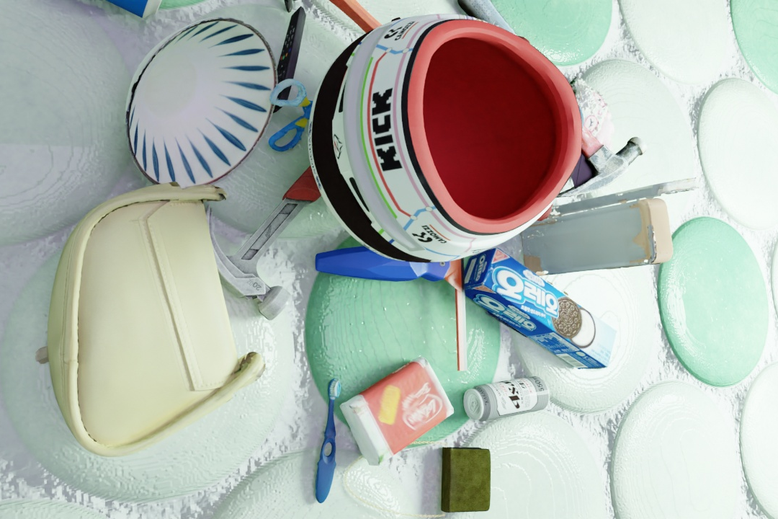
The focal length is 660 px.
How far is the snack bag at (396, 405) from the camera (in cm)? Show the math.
Opposite edges: (353, 436), (440, 383)
Actual span ≈ 11.6 cm
Apparent span = √((440 − 353)² + (436 − 383)²) = 102 px
Distance = focal length × actual span ÷ apparent span = 660 × 11.6 ÷ 102 = 75.1 cm
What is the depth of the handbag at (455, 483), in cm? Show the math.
Opposite edges: (345, 490), (491, 472)
Actual span ≈ 16.9 cm
Apparent span = √((491 − 345)² + (490 − 472)²) = 147 px
Distance = focal length × actual span ÷ apparent span = 660 × 16.9 ÷ 147 = 75.9 cm
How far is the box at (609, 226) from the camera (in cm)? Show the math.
Opposite edges: (520, 260), (695, 180)
Actual span ≈ 23.8 cm
Apparent span = √((695 − 520)² + (260 − 180)²) = 192 px
Distance = focal length × actual span ÷ apparent span = 660 × 23.8 ÷ 192 = 81.8 cm
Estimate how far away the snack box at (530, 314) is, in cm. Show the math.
Opposite edges: (465, 261), (609, 362)
Actual span ≈ 22.6 cm
Apparent span = √((609 − 465)² + (362 − 261)²) = 176 px
Distance = focal length × actual span ÷ apparent span = 660 × 22.6 ÷ 176 = 84.8 cm
